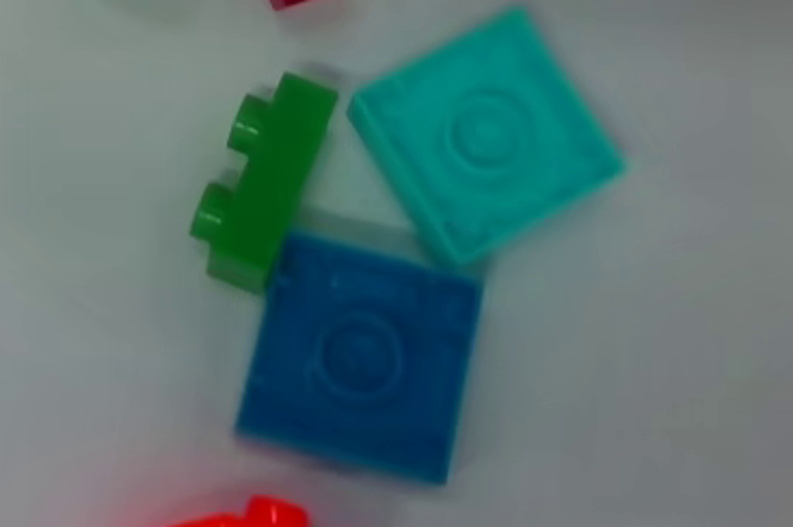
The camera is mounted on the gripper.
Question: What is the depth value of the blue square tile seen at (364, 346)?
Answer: 19.8 cm

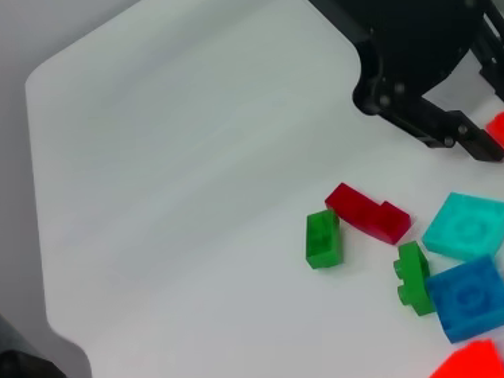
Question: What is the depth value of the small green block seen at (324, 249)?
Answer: 42.2 cm

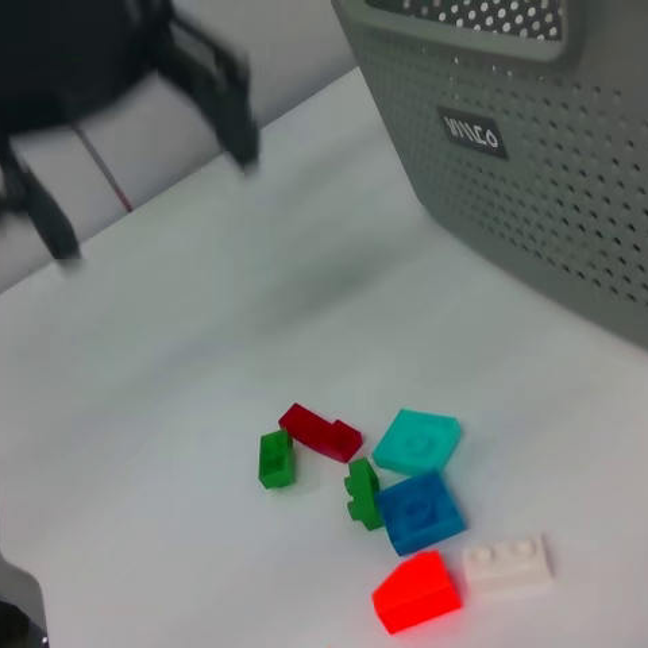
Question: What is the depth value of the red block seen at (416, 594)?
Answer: 32.4 cm

